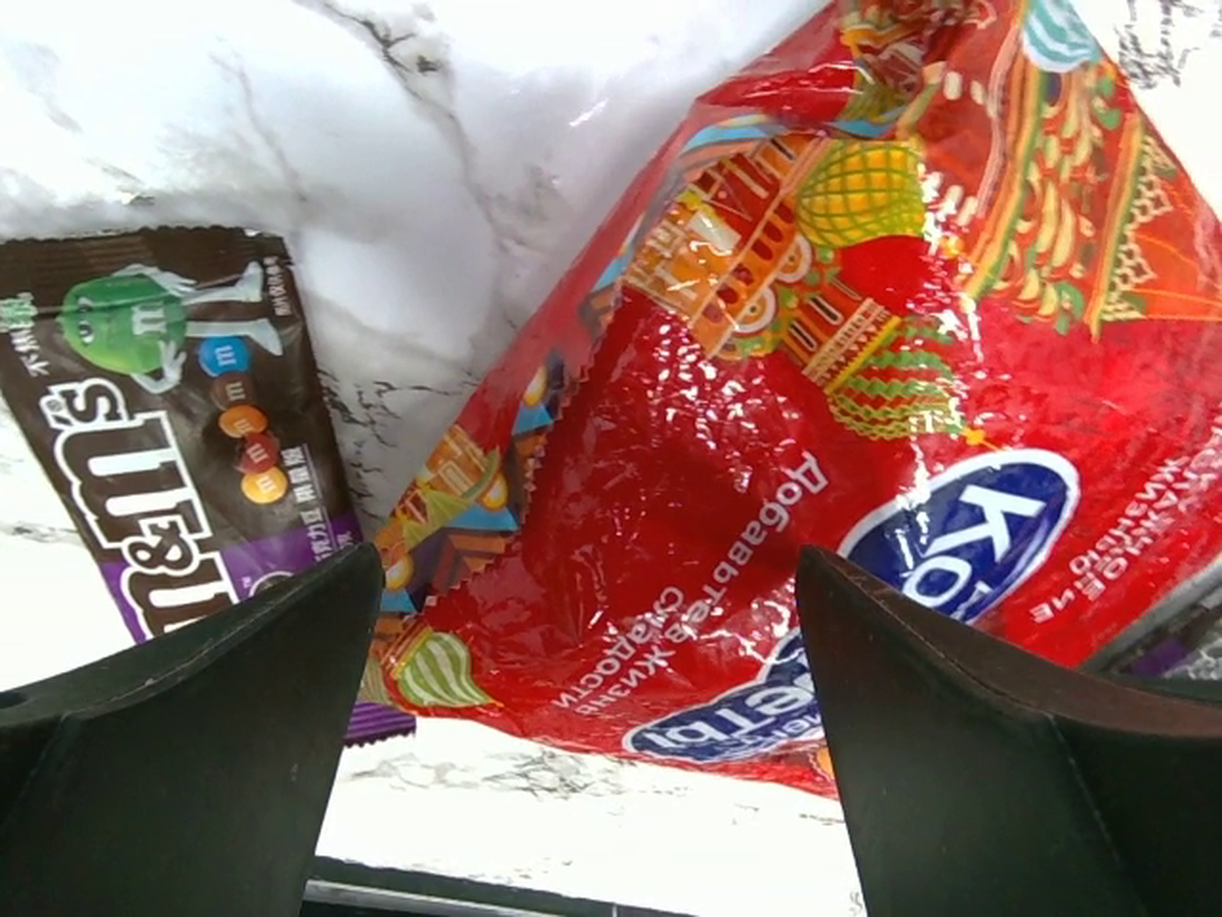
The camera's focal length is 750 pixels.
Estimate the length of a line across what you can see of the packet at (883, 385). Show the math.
Physical size ≈ 18.8 cm
Edges: (426, 712), (1182, 173)
Apparent size = sqrt((1182 - 426)^2 + (712 - 173)^2) = 928 px
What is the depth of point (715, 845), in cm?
29.1
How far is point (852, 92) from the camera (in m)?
0.125
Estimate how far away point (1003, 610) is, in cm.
16.7
